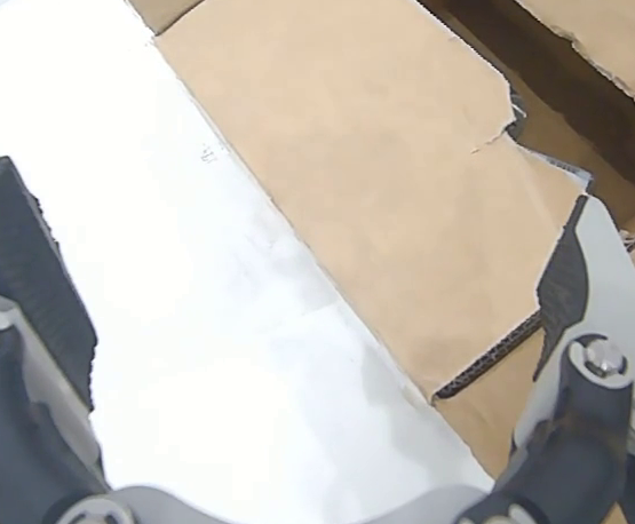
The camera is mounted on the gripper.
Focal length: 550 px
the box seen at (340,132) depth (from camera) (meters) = 0.256
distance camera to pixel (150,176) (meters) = 0.443
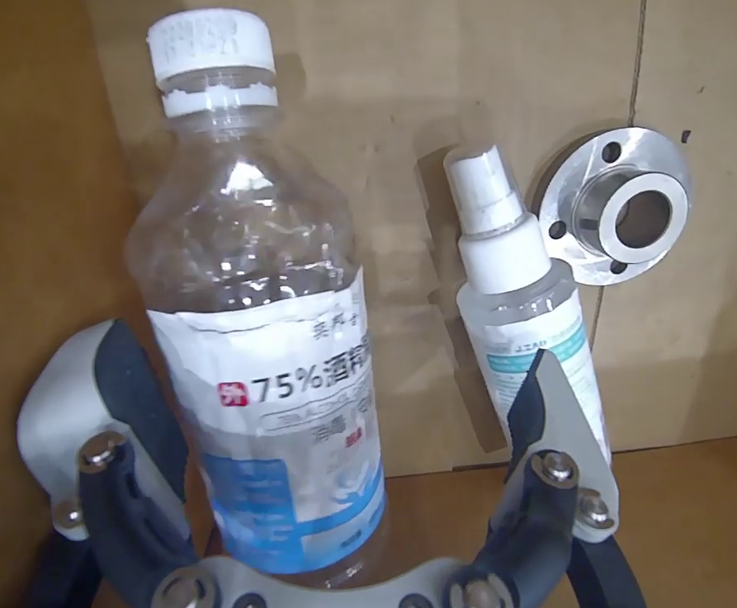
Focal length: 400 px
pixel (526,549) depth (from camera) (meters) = 0.066
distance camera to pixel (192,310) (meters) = 0.097
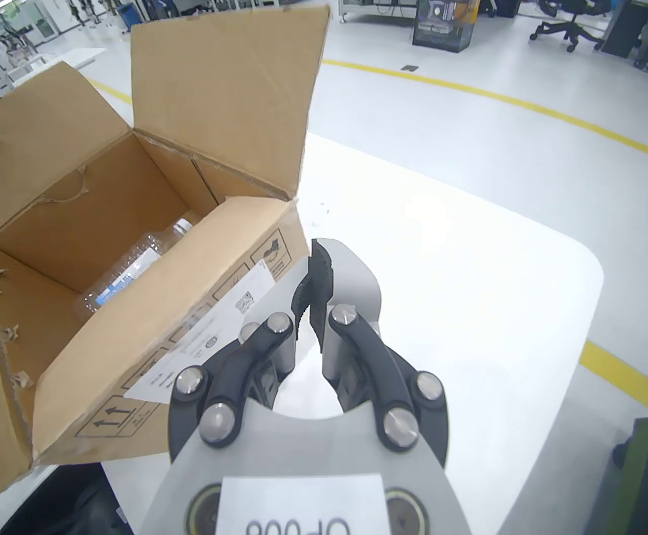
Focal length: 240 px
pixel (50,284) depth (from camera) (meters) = 0.310
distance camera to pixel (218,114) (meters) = 0.220
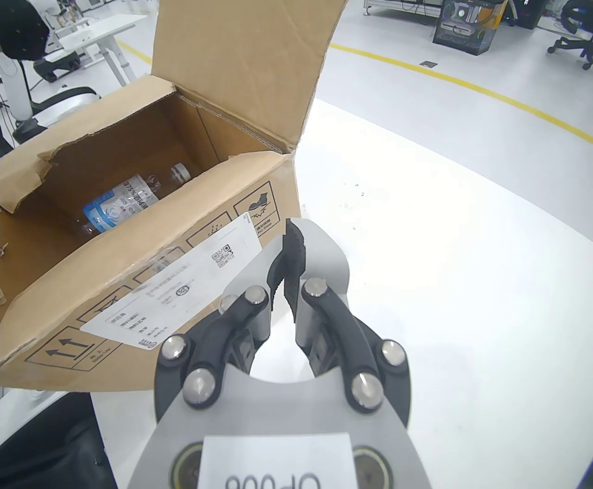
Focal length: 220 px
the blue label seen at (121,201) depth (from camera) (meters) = 0.283
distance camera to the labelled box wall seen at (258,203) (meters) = 0.166
